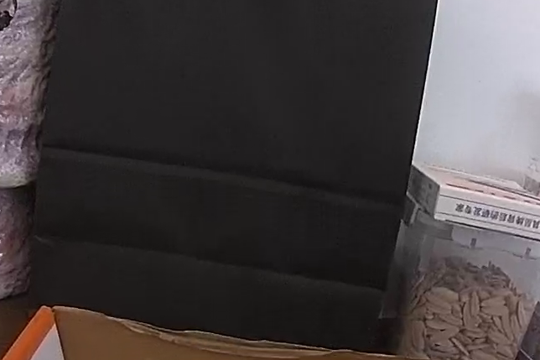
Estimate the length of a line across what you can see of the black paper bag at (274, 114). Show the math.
True span ~ 25.2 cm
Edge pixels: (48, 83), (416, 135)
Span in pixels = sqrt((416 - 48)**2 + (135 - 83)**2) = 372 px
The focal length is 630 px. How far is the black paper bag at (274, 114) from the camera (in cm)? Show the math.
Depth = focal length * true span / span in pixels = 630 * 25.2 / 372 = 42.7 cm
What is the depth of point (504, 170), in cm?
51.4
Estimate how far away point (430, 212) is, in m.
0.365
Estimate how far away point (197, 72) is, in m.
0.404
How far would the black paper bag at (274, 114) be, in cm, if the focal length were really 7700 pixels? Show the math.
Depth = focal length * true span / span in pixels = 7700 * 25.2 / 372 = 521.6 cm
